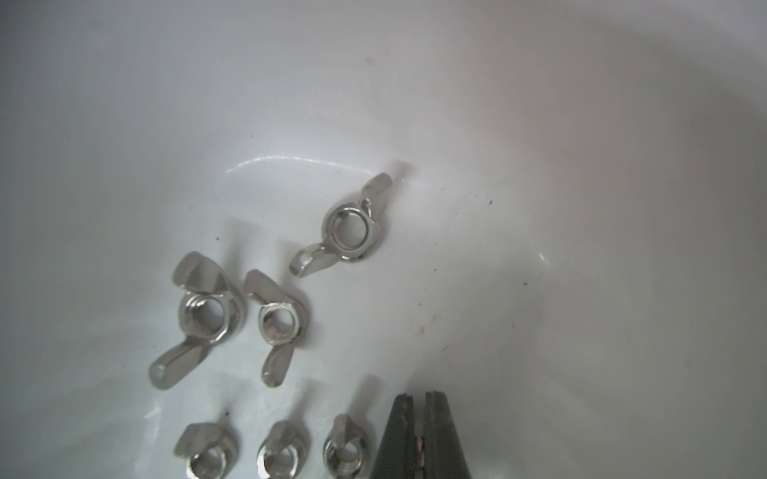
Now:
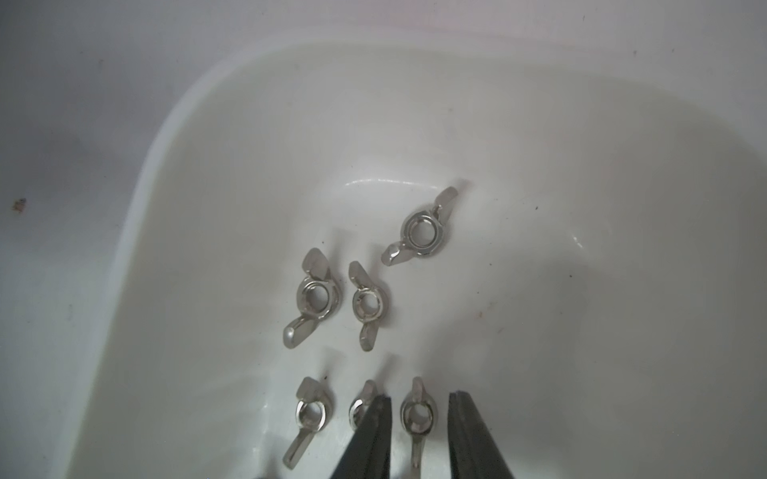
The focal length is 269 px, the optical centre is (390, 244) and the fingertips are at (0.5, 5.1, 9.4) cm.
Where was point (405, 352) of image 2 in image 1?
[331, 378]
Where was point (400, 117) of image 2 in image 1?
[313, 71]
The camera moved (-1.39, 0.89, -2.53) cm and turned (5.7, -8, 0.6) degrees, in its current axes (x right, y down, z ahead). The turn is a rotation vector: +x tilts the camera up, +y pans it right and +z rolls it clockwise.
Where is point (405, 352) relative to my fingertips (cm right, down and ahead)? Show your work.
Same point in image 1: (331, 378)
Lens distortion: small
Without the rotation = (331, 378) rotated by (-5.7, 8, -0.6) degrees = (369, 410)
Shift in y = 410 − 352 = 58 px
Pixels from centre = 410 − 244 = 166 px
Depth = (focal length × move down − pixels from centre × move ahead) ÷ shift = (269 × 0.89 − 166 × (-2.53)) ÷ 58 = (239.41 − (-419.98)) ÷ 58 = 659.39 ÷ 58 = 11.4 cm
Right of the camera ≈ 0.7 cm
Down from the camera ≈ 4.3 cm
From the fingertips = (right, down, depth) − fingertips = (0.7, 4.3, 11.4) − (0.5, 5.1, 9.4) = (0.2, -0.8, 2.0) cm
If I closed now, would that point be between the fingertips? no
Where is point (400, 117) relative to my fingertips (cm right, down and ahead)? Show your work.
Same point in image 1: (313, 71)
Lens distortion: small
Without the rotation = (313, 71) rotated by (-5.7, 8, -0.6) degrees = (354, 111)
Shift in x = 354 − 400 = -46 px
Pixels from centre = 354 − 390 = -36 px
Depth = (focal length × move right − pixels from centre × move ahead) ÷ shift = (269 × (-1.39) − (-36) × (-2.53)) ÷ (-46) = (-373.91 − 91.08) ÷ (-46) = -464.99 ÷ (-46) = 10.1 cm
Right of the camera ≈ 0.4 cm
Down from the camera ≈ -4.5 cm
From the fingertips = (right, down, depth) − fingertips = (0.4, -4.5, 10.1) − (0.5, 5.1, 9.4) = (-0.1, -9.6, 0.7) cm
If I closed now, would that point be between the fingertips? no
